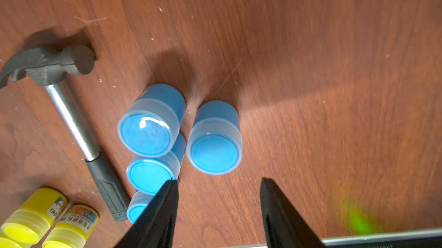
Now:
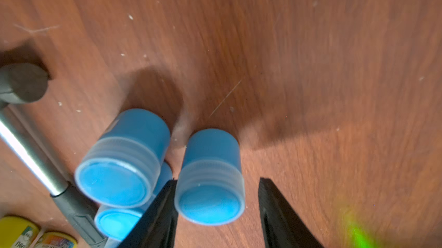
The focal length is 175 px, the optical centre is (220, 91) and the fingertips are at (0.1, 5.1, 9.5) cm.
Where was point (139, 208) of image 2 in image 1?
[162, 157]
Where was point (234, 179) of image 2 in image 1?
[234, 133]
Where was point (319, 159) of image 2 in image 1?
[310, 130]
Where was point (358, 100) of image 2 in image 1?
[338, 75]
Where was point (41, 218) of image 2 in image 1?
[71, 190]
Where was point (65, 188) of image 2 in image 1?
[97, 155]
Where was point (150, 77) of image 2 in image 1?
[172, 57]
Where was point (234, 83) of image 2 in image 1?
[237, 61]
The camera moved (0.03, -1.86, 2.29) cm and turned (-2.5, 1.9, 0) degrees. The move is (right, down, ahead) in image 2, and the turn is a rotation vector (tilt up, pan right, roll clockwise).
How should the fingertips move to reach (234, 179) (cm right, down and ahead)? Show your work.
Same point in image 1: (234, 133)
Lens distortion: small
Corrected for the turn = (234, 133) rotated by (2.5, -1.9, 0) degrees = (228, 125)
Parallax in y = 125 - 179 = -54 px
Pixels from centre = 125 - 91 = 34 px
Depth = (focal length * move down - pixels from centre * move ahead) / parallax = (175 * (-1.86) - 34 * 2.29) / (-54) = (-325.5 - 77.86) / (-54) = -403.36 / (-54) = 7.5 cm
Right of the camera: about 0.6 cm
Down from the camera: about 3.5 cm
From the fingertips = (right, down, depth) - fingertips = (0.6, 3.5, 7.5) - (0.1, 5.1, 9.5) = (0.5, -1.6, -2.0) cm
Between the fingers? no
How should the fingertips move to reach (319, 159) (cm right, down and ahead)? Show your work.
Same point in image 1: (310, 130)
Lens distortion: small
Corrected for the turn = (310, 130) rotated by (2.5, -1.9, 0) degrees = (302, 121)
Parallax in y = 121 - 159 = -38 px
Pixels from centre = 121 - 91 = 30 px
Depth = (focal length * move down - pixels from centre * move ahead) / parallax = (175 * (-1.86) - 30 * 2.29) / (-38) = (-325.5 - 68.7) / (-38) = -394.2 / (-38) = 10.4 cm
Right of the camera: about 5.9 cm
Down from the camera: about 3.8 cm
From the fingertips = (right, down, depth) - fingertips = (5.9, 3.8, 10.4) - (0.1, 5.1, 9.5) = (5.8, -1.3, 0.9) cm
Between the fingers? no
